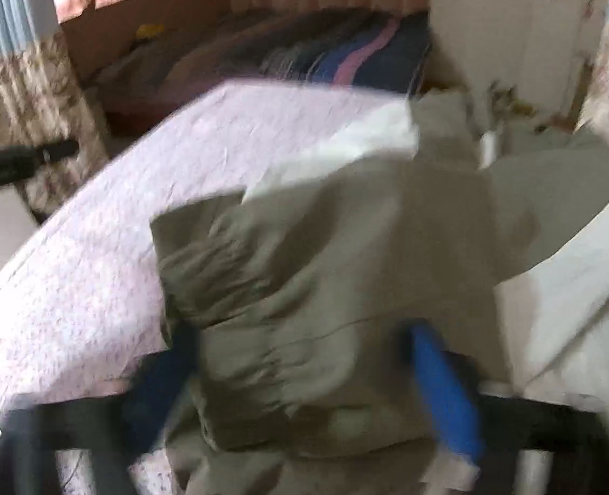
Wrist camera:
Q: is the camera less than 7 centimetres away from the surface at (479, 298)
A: no
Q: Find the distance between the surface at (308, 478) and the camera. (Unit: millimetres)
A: 116 millimetres
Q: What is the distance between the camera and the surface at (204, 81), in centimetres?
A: 149 centimetres
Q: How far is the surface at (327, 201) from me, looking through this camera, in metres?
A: 0.12 metres
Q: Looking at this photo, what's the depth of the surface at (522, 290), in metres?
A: 0.21 metres
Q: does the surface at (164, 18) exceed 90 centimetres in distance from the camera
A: yes
